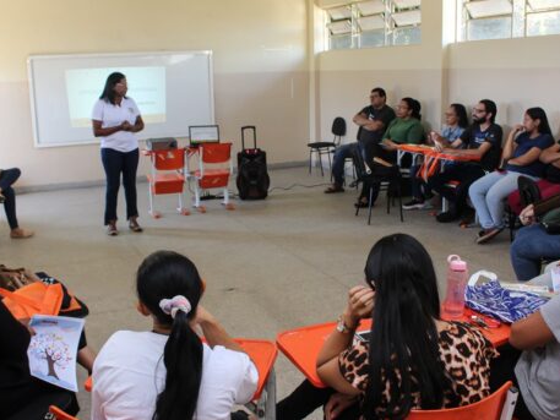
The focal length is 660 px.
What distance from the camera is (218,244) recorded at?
18.1ft

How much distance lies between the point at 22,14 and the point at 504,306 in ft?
23.2

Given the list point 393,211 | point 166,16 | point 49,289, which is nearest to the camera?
point 49,289

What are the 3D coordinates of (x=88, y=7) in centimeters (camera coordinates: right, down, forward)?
(-230, -243, 796)

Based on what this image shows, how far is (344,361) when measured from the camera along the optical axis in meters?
1.69

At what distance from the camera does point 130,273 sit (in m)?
4.74

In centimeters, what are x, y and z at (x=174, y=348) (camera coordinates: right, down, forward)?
(-24, 32, 151)

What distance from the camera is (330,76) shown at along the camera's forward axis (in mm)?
9020

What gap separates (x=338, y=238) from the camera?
5634 millimetres

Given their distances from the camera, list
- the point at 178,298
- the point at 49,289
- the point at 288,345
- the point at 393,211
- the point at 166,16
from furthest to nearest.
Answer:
the point at 166,16
the point at 393,211
the point at 49,289
the point at 288,345
the point at 178,298

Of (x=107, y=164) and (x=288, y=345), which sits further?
(x=107, y=164)

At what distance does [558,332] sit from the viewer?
1938 millimetres

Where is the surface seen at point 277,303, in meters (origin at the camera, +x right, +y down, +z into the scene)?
(-0.02, 0.58, 4.12)

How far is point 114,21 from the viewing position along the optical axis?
8.12 metres

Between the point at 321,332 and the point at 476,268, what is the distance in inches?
111

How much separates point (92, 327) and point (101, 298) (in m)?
0.51

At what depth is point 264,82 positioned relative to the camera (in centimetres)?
919

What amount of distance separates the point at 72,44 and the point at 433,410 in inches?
292

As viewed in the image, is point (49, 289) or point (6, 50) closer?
point (49, 289)

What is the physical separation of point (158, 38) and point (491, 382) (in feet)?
23.5

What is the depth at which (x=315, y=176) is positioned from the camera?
28.7ft

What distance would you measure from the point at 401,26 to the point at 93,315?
209 inches

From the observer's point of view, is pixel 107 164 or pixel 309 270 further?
pixel 107 164
